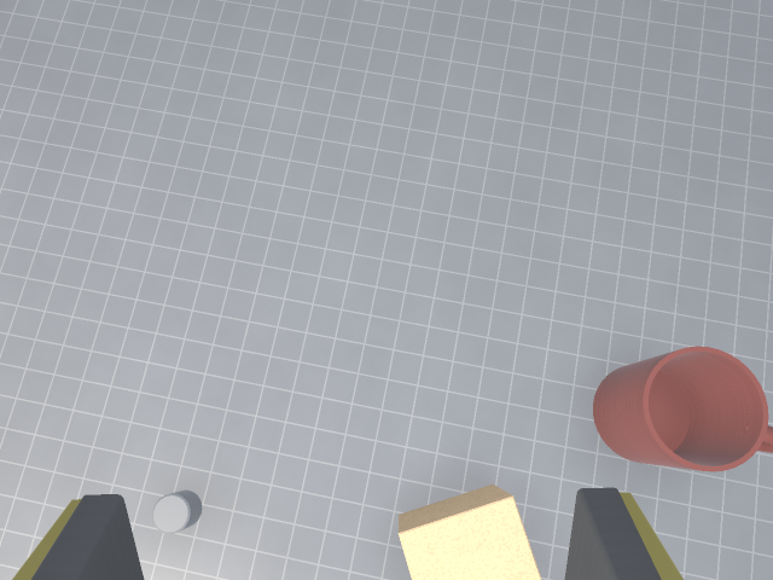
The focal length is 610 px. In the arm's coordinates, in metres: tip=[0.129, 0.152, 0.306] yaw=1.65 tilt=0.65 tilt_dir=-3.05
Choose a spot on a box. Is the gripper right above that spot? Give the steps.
Box: at (468, 539)
Going straight down, the gripper lands at: (388, 462)
Gap right in the image ≈ 0.047 m
Gap up in the image ≈ -0.039 m
Image right, in the arm's axes = (cos(yaw), sin(yaw)) = (cos(1.65), sin(1.65)) = (-0.079, 0.997)
Image up, in the arm's axes = (-sin(yaw), cos(yaw)) = (-0.997, -0.079)
Move = gap right × image right + gap up × image up = 0.047 × (-0.079, 0.997) + (-0.039) × (-0.997, -0.079) = (0.035, 0.050) m
New position = tip + move = (0.129, 0.152) + (0.035, 0.050) = (0.164, 0.202) m
Distance to move = √(0.035² + 0.050²) = 0.061 m
Lined up (within 0.02 m)? 0.061 ≥ 0.02, so no
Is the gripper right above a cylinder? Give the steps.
Cylinder: at (176, 511)
Going straight down, the gripper lands at: (388, 462)
Gap right in the image ≈ -0.142 m
Gap up in the image ≈ -0.028 m
Image right, in the arm's axes = (cos(yaw), sin(yaw)) = (cos(1.65), sin(1.65)) = (-0.079, 0.997)
Image up, in the arm's axes = (-sin(yaw), cos(yaw)) = (-0.997, -0.079)
Move = gap right × image right + gap up × image up = -0.142 × (-0.079, 0.997) + (-0.028) × (-0.997, -0.079) = (0.039, -0.139) m
New position = tip + move = (0.129, 0.152) + (0.039, -0.139) = (0.168, 0.013) m
Distance to move = √(0.039² + (-0.139)²) = 0.144 m
Lined up (within 0.02 m)? 0.144 ≥ 0.02, so no
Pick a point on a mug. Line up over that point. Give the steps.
Mug: at (684, 411)
Going straight down, the gripper lands at: (388, 462)
Gap right in the image ≈ 0.214 m
Gap up in the image ≈ 0.032 m
Image right, in the arm's axes = (cos(yaw), sin(yaw)) = (cos(1.65), sin(1.65)) = (-0.079, 0.997)
Image up, in the arm's axes = (-sin(yaw), cos(yaw)) = (-0.997, -0.079)
Move = gap right × image right + gap up × image up = 0.214 × (-0.079, 0.997) + 0.032 × (-0.997, -0.079) = (-0.049, 0.211) m
New position = tip + move = (0.129, 0.152) + (-0.049, 0.211) = (0.080, 0.363) m
Distance to move = √((-0.049)² + 0.211²) = 0.217 m
Lined up before moving (within 0.02 m)? 0.217 ≥ 0.02, so no
